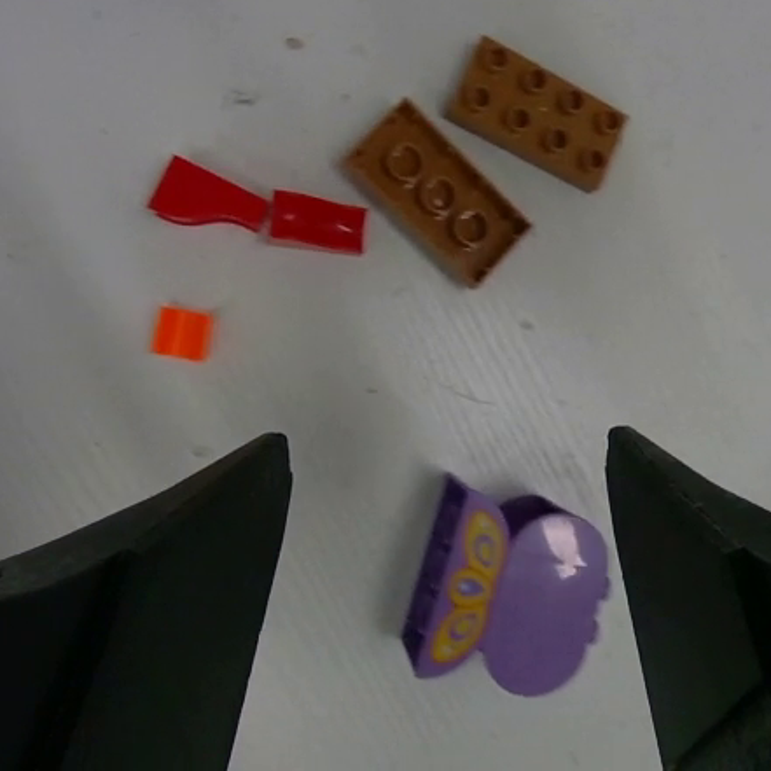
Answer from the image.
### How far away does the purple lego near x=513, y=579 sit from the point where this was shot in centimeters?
Approximately 22.9 centimetres.

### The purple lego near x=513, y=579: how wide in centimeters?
Approximately 6.2 centimetres.

